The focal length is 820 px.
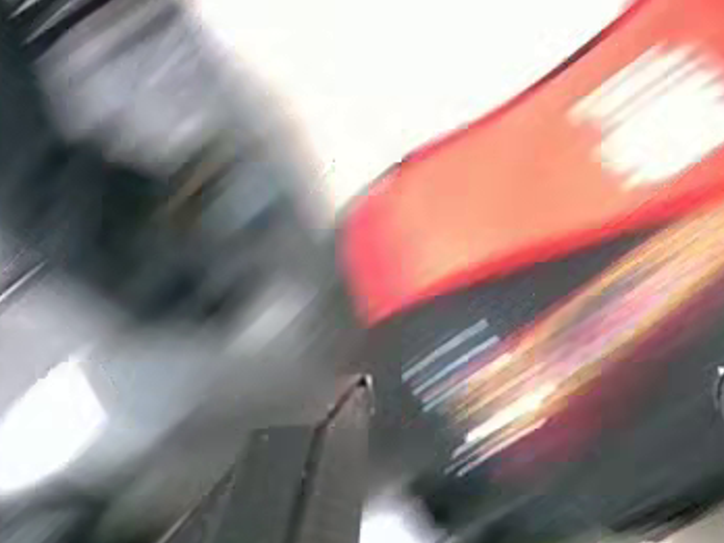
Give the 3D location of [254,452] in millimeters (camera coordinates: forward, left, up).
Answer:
(80, 10, -18)

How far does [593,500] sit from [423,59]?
0.165 meters

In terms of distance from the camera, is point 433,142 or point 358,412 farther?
point 433,142

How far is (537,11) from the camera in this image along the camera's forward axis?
0.900 feet

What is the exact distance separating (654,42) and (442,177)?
2.93 inches

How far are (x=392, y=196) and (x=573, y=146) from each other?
0.058 m

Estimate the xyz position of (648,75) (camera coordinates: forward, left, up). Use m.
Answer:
(0.234, -0.083, 0.057)

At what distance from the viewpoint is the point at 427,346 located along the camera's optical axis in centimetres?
22.4

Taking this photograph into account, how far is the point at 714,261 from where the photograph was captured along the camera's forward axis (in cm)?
19.8

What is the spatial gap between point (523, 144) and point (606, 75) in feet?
0.105

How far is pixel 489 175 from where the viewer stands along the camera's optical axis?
9.62 inches

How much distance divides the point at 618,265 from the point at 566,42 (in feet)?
0.288

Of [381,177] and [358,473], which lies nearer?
[358,473]

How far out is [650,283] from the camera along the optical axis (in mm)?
204

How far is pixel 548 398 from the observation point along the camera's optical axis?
204 millimetres

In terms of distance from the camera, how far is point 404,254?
0.244 meters

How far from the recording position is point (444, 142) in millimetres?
259

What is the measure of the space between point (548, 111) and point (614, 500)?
118 mm

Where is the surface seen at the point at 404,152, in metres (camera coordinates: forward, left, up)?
(0.269, -0.014, 0.038)

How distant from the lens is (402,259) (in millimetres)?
244
